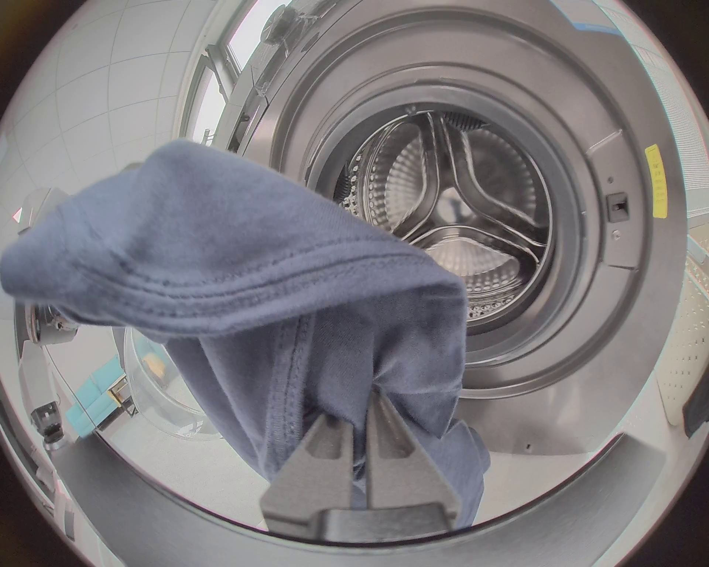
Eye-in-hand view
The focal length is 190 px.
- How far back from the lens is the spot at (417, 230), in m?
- roughly 0.465 m
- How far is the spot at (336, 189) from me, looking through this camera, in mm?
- roughly 262 mm
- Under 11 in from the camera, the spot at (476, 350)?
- yes
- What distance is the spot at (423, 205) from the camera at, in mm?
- roughly 420 mm
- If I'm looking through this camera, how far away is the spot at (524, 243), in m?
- roughly 0.328 m
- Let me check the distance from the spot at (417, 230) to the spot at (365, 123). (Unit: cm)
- roughly 34.7 cm
